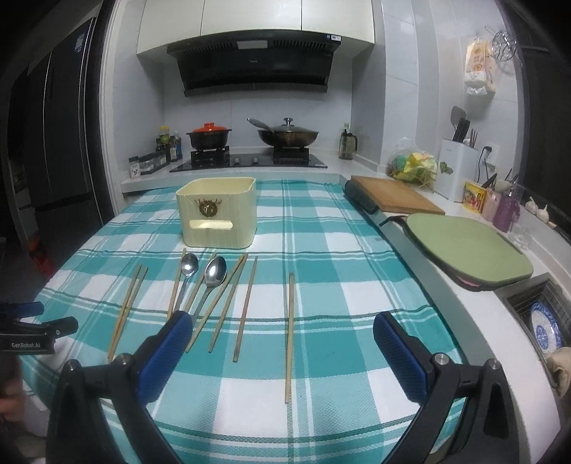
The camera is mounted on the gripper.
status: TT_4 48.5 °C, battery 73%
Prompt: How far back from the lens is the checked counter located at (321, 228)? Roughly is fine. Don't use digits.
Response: fifty-four centimetres

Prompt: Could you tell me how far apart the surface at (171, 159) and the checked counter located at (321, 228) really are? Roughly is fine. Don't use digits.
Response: one hundred fourteen centimetres

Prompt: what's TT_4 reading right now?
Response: 48.5 °C

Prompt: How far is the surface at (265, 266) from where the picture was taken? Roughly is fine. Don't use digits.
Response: forty-one centimetres

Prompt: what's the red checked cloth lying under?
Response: the checked cloth is actually teal and white, and it's under a cream box, chopsticks and spoons.

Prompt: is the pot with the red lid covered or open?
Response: covered

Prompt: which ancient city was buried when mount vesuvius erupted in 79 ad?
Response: pompeii was buried by the eruption, along with nearby herculaneum.

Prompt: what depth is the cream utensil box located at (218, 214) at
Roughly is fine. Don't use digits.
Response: forty-two centimetres

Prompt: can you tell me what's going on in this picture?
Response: a robot's grippers reach over a kitchen table where chopsticks and spoons lie in front of a utensil holder, with pots on a stove behind.

